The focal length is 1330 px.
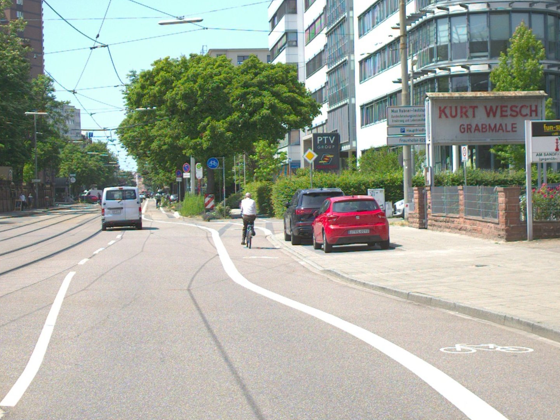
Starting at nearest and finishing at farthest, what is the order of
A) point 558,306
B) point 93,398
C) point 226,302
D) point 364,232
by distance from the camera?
1. point 93,398
2. point 558,306
3. point 226,302
4. point 364,232

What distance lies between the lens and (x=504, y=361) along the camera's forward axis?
1163 cm

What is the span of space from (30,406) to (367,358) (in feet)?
12.3

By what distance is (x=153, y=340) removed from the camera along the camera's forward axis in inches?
526

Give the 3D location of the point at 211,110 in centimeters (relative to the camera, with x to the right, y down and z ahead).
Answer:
(-376, -539, 7258)

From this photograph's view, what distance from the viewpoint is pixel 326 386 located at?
33.5ft

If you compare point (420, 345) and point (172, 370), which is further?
point (420, 345)

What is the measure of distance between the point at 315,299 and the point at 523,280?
10.8 ft

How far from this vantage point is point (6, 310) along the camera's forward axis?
16.9 m

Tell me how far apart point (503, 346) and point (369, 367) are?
2.00 metres

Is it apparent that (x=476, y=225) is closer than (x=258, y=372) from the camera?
No

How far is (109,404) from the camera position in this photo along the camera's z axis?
9.28 metres

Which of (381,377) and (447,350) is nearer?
(381,377)

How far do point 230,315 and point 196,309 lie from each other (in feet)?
3.10

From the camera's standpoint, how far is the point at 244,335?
45.5 ft

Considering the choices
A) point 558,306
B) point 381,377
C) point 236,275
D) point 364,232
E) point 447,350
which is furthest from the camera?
point 364,232

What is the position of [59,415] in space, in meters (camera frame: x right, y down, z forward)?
(-1.46, 1.35, 8.77)

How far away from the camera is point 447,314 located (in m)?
16.3

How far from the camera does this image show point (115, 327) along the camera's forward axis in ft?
48.0

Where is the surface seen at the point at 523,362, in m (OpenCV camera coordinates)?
(2.12, 1.32, 11.60)

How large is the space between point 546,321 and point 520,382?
4172 mm

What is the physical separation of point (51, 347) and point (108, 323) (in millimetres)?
2422

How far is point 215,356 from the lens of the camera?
39.5 ft
